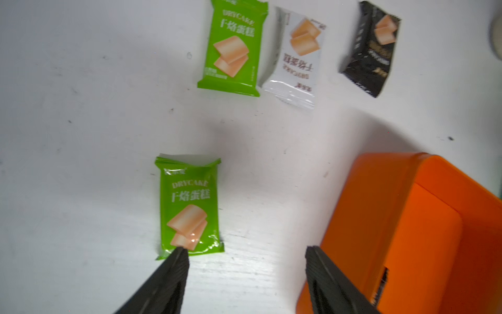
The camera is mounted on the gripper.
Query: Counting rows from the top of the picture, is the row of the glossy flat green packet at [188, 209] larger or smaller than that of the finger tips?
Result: smaller
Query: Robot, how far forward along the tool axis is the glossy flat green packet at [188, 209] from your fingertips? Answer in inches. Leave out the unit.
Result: 1.7
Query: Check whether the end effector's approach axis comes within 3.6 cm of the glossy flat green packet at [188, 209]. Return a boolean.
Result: false
